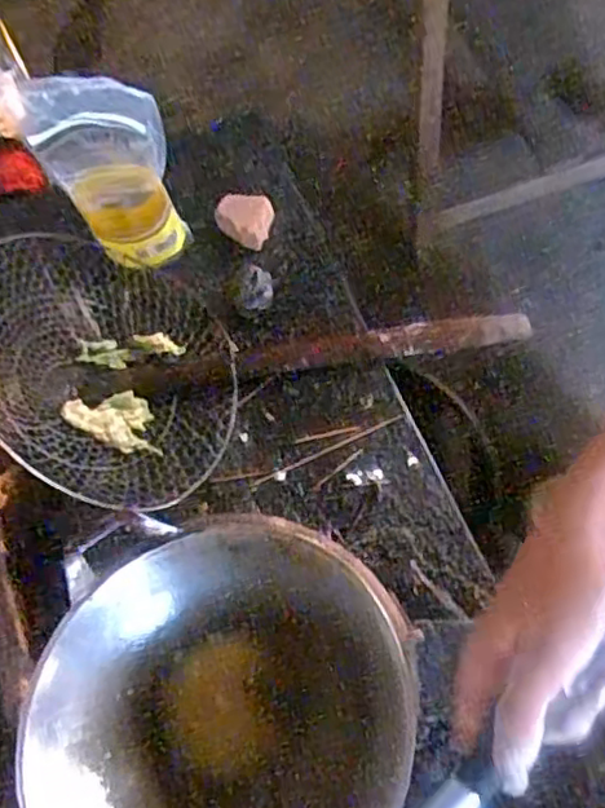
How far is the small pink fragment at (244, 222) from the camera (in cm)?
94.2
